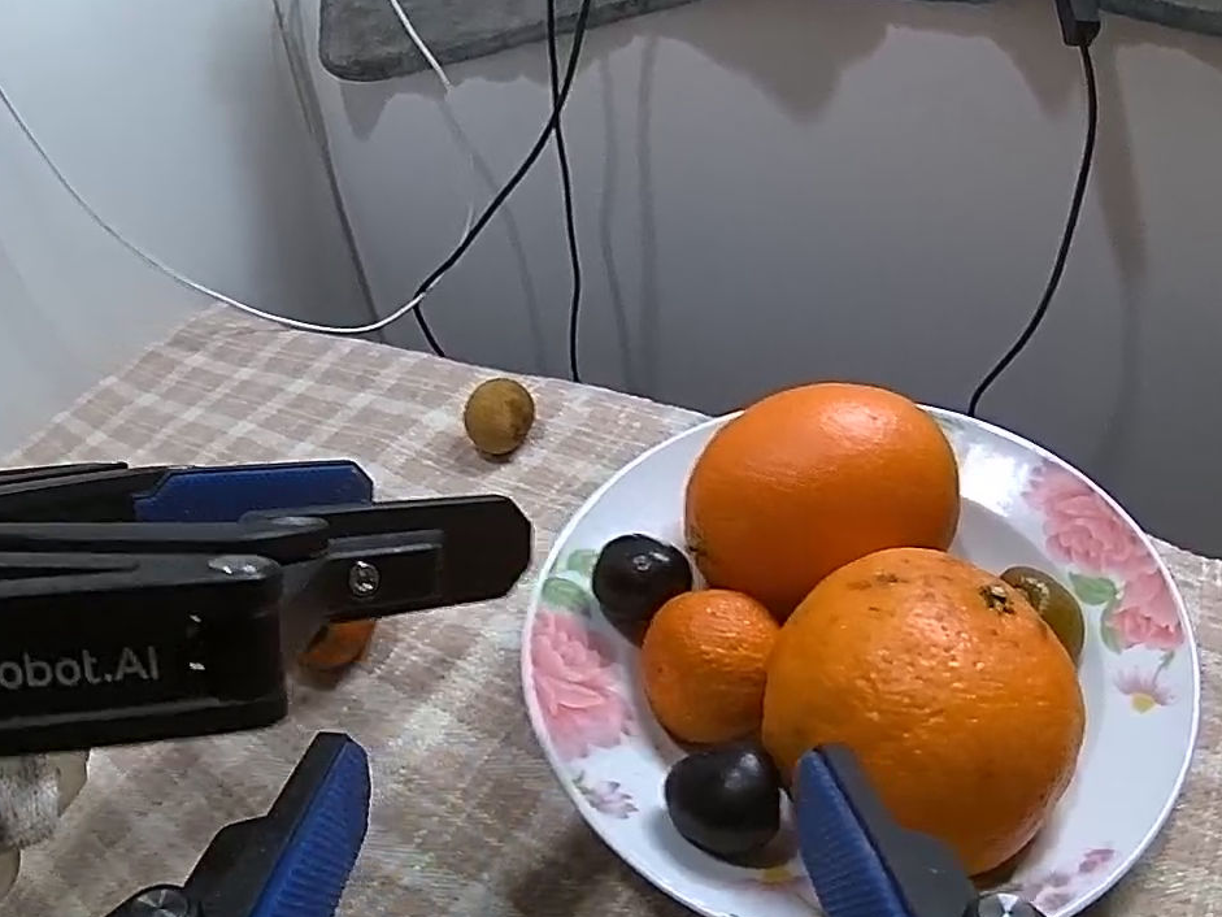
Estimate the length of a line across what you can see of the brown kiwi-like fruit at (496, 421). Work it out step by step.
True size ≈ 3.2 cm
Opposite edges: (485, 457), (511, 379)
Apparent size = √((511 - 485)² + (457 - 379)²) = 82 px
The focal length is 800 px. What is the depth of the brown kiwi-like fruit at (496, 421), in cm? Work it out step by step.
Distance from the camera = focal length · true size / apparent size = 800 · 3.2 / 82 = 31.2 cm
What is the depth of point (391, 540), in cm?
12.7
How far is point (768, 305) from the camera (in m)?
0.430
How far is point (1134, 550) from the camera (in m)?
0.189
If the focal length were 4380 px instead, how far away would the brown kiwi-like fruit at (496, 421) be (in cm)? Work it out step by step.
Distance from the camera = focal length · true size / apparent size = 4380 · 3.2 / 82 = 170.9 cm
